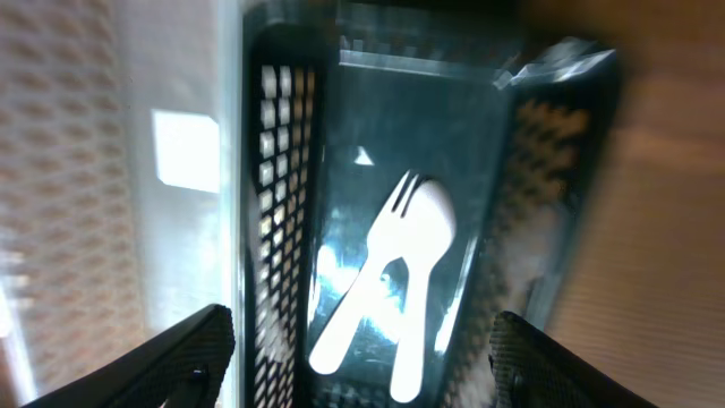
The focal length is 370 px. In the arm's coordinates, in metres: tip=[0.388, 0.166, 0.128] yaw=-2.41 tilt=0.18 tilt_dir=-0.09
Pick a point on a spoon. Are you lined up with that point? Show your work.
Spoon: at (428, 214)
Where the gripper would land: (388, 197)
Gap right in the picture ≈ 0.024 m
Gap up in the picture ≈ -0.009 m
Picture right, in the arm's axes = (cos(yaw), sin(yaw)) = (cos(-2.41), sin(-2.41)) = (-0.744, -0.668)
Picture up, in the arm's axes = (-sin(yaw), cos(yaw)) = (0.668, -0.744)
Move = gap right · picture right + gap up · picture up = 0.024 · (-0.744, -0.668) + (-0.009) · (0.668, -0.744) = (-0.024, -0.009) m
New position = tip + move = (0.388, 0.166) + (-0.024, -0.009) = (0.364, 0.157) m
Length of the move = √((-0.024)² + (-0.009)²) = 0.026 m
Lined up (within 0.02 m)? 0.026 ≥ 0.02, so no
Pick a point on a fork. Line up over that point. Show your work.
Fork: at (386, 236)
Where the gripper would land: (388, 197)
Gap right in the picture ≈ -0.001 m
Gap up in the picture ≈ -0.025 m
Picture right, in the arm's axes = (cos(yaw), sin(yaw)) = (cos(-2.41), sin(-2.41)) = (-0.744, -0.668)
Picture up, in the arm's axes = (-sin(yaw), cos(yaw)) = (0.668, -0.744)
Move = gap right · picture right + gap up · picture up = -0.001 · (-0.744, -0.668) + (-0.025) · (0.668, -0.744) = (-0.016, 0.019) m
New position = tip + move = (0.388, 0.166) + (-0.016, 0.019) = (0.372, 0.185) m
Length of the move = √((-0.016)² + 0.019²) = 0.025 m
Lined up to begin with (within 0.02 m)? 0.025 ≥ 0.02, so no
